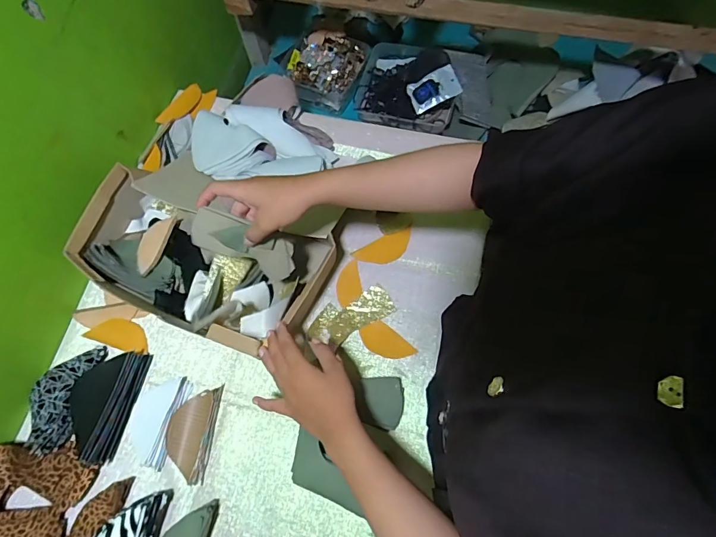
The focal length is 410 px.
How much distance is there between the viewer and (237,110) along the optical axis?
69.4 centimetres

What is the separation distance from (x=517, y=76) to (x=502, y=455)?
82.3 cm

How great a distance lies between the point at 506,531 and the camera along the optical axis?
242 millimetres

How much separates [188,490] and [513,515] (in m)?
0.477

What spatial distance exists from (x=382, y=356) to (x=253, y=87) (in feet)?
1.669

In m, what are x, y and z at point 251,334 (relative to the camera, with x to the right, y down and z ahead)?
(-0.136, 0.085, 0.528)

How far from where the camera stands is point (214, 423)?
1.917 feet

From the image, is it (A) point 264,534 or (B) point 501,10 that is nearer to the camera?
(A) point 264,534

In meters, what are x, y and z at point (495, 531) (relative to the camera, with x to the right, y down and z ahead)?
(0.083, 0.159, 0.251)

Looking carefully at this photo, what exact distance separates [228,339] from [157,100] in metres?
0.488

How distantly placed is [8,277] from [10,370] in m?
0.143

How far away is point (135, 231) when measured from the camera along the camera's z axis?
0.663m

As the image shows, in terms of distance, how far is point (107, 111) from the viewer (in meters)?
0.629

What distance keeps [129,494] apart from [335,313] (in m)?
0.369

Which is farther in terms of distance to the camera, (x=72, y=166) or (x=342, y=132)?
(x=342, y=132)

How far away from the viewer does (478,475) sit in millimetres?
277

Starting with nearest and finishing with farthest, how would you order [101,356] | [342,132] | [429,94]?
[101,356] < [342,132] < [429,94]

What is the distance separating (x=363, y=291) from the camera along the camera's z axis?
2.114 feet

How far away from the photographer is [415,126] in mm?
826

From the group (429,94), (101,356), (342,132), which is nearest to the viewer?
(101,356)

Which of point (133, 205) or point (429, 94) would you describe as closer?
point (133, 205)

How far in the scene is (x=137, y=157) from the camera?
2.336ft

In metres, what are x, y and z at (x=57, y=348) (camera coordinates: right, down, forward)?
(-0.459, 0.123, 0.632)
